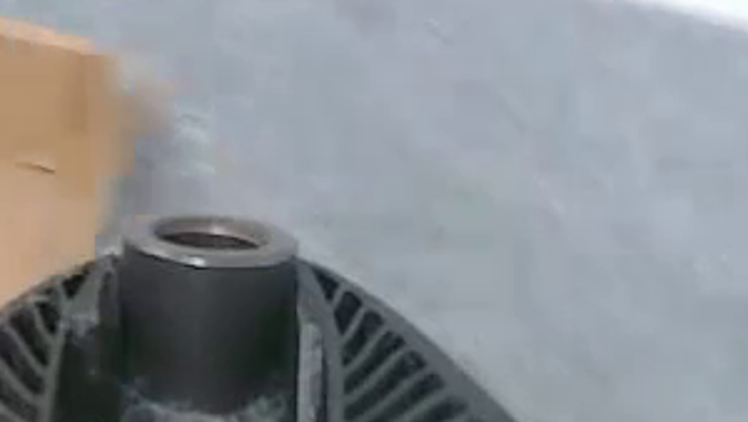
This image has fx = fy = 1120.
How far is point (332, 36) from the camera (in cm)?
36.4
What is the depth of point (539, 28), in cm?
40.3
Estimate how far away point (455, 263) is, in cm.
30.6
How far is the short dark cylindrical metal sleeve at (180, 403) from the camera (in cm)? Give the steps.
Physical span ≈ 1.7 cm
Endpoints: (121, 400), (288, 409)
Span in pixels = √((288 - 121)² + (409 - 400)²) = 167 px
Depth = focal length × physical span / span in pixels = 1120 × 1.7 / 167 = 11.4 cm
